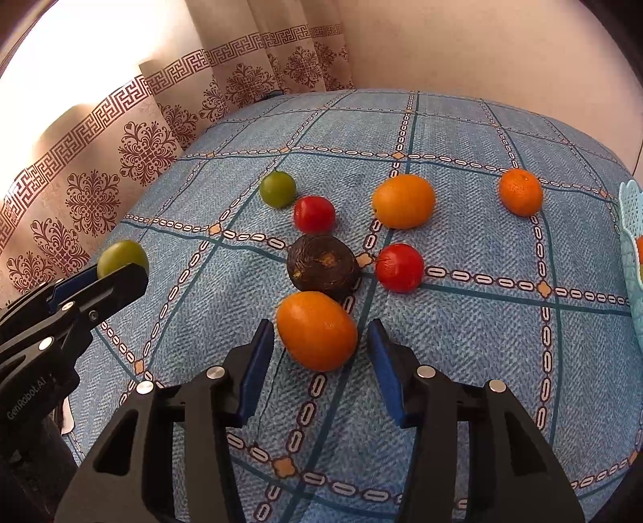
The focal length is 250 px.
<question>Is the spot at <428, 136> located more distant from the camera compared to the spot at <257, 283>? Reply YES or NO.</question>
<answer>YES</answer>
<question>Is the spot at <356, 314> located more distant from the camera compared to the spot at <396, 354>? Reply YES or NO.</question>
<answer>YES</answer>
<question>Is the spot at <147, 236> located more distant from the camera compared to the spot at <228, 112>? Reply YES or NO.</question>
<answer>NO</answer>
